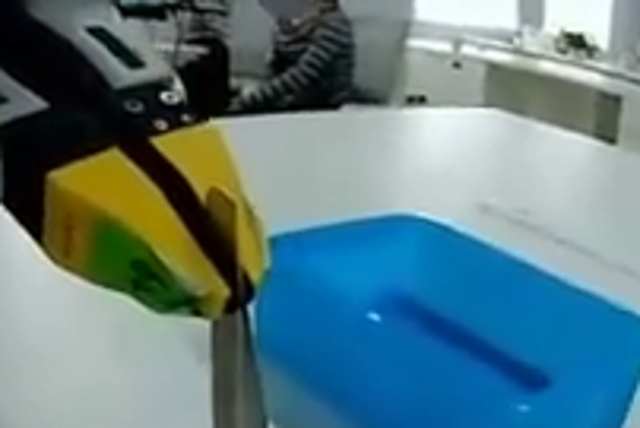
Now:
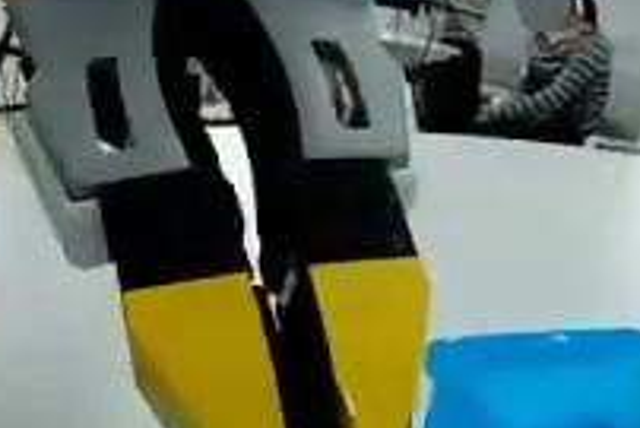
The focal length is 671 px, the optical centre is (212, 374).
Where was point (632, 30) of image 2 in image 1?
[372, 2]
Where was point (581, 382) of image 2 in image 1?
[372, 260]
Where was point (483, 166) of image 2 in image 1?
[249, 138]
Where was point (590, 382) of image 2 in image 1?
[379, 260]
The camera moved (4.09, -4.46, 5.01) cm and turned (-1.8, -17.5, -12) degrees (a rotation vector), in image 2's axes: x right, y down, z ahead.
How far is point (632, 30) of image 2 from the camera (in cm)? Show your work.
Match in image 1: (372, 2)
Lens distortion: too large to triangulate
Estimated depth ~ 313.3 cm
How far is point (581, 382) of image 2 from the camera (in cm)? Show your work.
Match in image 1: (372, 260)
Lens distortion: too large to triangulate
Estimated depth ~ 25.3 cm
